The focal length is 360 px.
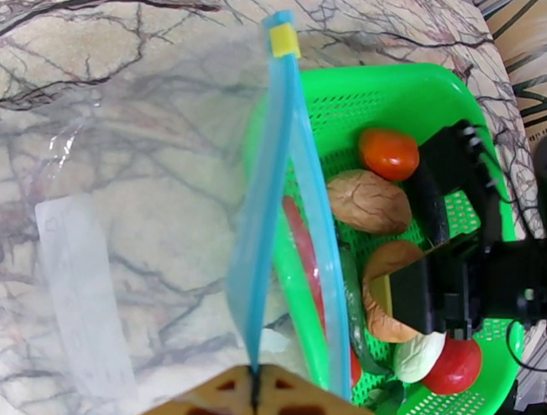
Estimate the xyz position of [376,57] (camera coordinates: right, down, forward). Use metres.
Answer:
(0.126, -0.182, 0.387)

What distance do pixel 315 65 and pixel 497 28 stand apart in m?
0.571

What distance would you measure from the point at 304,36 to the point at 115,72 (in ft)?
0.660

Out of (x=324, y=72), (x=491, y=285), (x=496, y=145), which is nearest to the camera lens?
(x=491, y=285)

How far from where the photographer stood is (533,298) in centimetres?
16.8

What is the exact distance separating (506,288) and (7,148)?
0.390 metres

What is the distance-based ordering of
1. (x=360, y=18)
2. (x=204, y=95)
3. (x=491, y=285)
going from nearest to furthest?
(x=491, y=285), (x=204, y=95), (x=360, y=18)

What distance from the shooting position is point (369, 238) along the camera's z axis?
33.1cm

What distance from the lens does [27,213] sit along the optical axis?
0.747 ft

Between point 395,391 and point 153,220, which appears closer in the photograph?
point 153,220

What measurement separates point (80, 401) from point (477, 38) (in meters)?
0.797

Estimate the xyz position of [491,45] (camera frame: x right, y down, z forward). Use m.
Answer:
(0.451, -0.331, 0.550)

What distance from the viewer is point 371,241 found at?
0.331 meters

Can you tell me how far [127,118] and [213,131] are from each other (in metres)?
0.075

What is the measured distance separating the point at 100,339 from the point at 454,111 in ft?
1.252

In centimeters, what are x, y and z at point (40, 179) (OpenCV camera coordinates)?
(-18.7, -2.3, 23.5)

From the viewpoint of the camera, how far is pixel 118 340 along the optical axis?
0.243 metres

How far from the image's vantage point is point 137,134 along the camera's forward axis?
271mm

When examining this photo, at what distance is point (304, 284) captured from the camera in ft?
0.711

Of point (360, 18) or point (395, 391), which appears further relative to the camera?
point (360, 18)

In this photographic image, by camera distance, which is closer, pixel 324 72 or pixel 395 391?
pixel 324 72

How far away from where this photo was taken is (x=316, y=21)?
1.182 feet

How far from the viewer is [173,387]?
0.253 metres
